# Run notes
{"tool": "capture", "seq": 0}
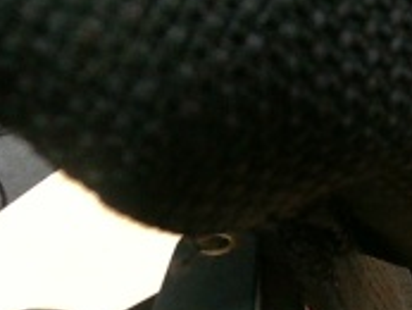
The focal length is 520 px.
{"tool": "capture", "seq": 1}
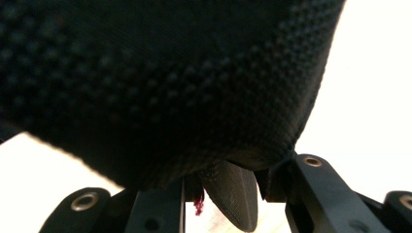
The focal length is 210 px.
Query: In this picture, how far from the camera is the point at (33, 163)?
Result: About 26.3 centimetres.
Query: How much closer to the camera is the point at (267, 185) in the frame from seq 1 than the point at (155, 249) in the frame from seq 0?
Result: 33.7 centimetres.
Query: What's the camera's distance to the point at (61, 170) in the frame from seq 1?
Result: About 26.4 centimetres.
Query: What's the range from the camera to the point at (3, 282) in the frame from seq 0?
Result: About 38.2 centimetres.
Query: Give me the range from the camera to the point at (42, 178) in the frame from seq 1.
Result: About 24.9 centimetres.
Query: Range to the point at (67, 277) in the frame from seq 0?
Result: About 38.8 centimetres.
